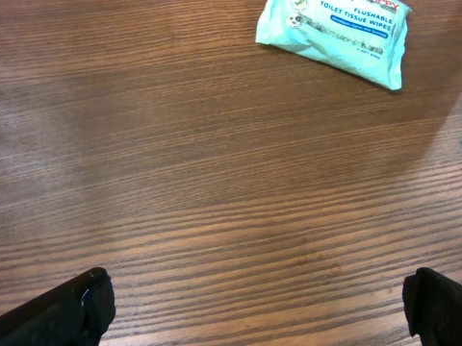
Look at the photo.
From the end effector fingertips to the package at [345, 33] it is 9 inches.
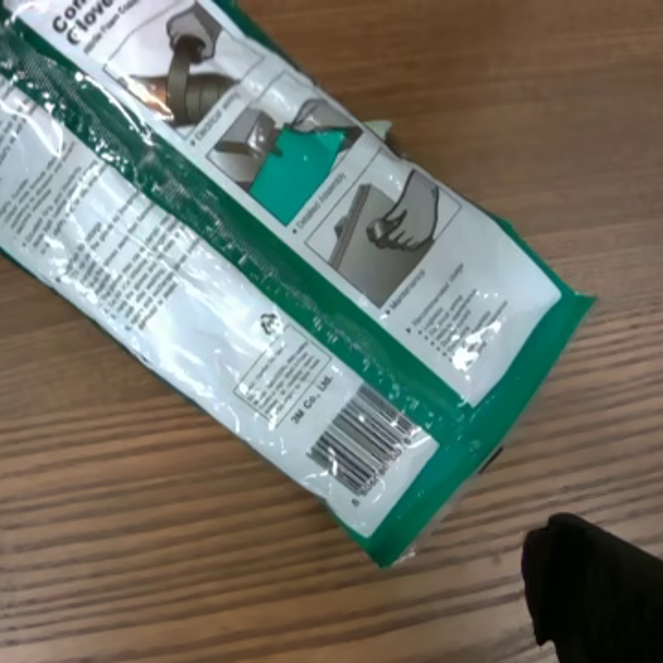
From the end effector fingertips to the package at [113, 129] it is 7 inches.
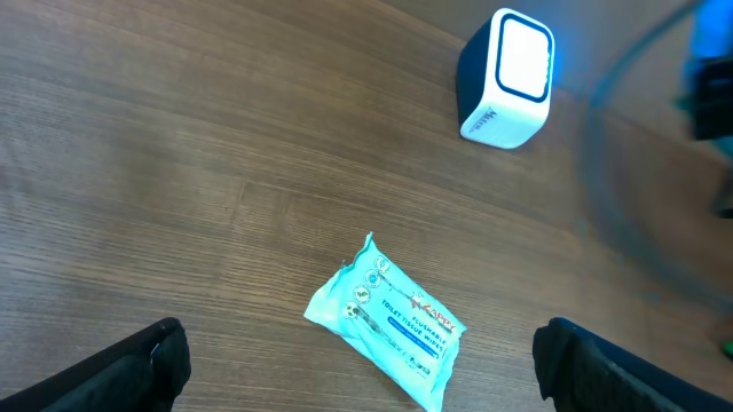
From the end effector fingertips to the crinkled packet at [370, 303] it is 7 inches.
